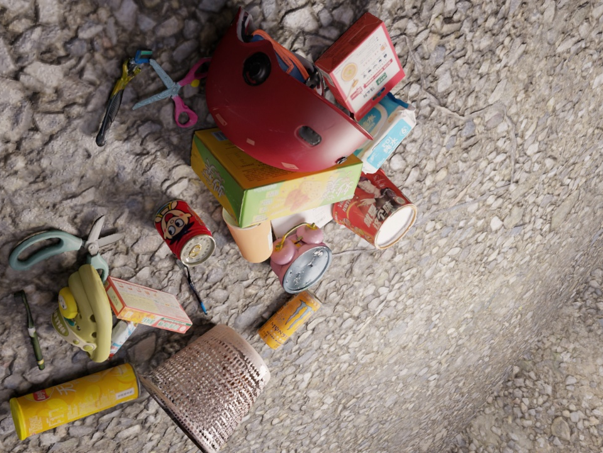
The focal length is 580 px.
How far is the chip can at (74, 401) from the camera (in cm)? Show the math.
Opposite edges: (13, 421), (138, 379)
Physical size parallel to the image plane ≈ 23.2 cm
Size in pixels = sqrt((138 - 13)^2 + (421 - 379)^2) = 132 px
Depth = focal length * physical size / size in pixels = 580 * 23.2 / 132 = 101.9 cm
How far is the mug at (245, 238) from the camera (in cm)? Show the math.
Opposite edges: (225, 209), (253, 263)
Physical size parallel to the image plane ≈ 10.5 cm
Size in pixels = sqrt((253 - 225)^2 + (263 - 209)^2) = 61 px
Depth = focal length * physical size / size in pixels = 580 * 10.5 / 61 = 99.8 cm
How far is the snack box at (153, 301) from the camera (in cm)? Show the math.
Opposite edges: (107, 295), (190, 319)
Physical size parallel to the image plane ≈ 14.5 cm
Size in pixels = sqrt((190 - 107)^2 + (319 - 295)^2) = 86 px
Depth = focal length * physical size / size in pixels = 580 * 14.5 / 86 = 97.8 cm
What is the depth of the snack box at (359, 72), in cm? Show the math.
Opposite edges: (333, 94), (390, 39)
Physical size parallel to the image plane ≈ 12.6 cm
Size in pixels = sqrt((390 - 333)^2 + (94 - 39)^2) = 79 px
Depth = focal length * physical size / size in pixels = 580 * 12.6 / 79 = 92.5 cm
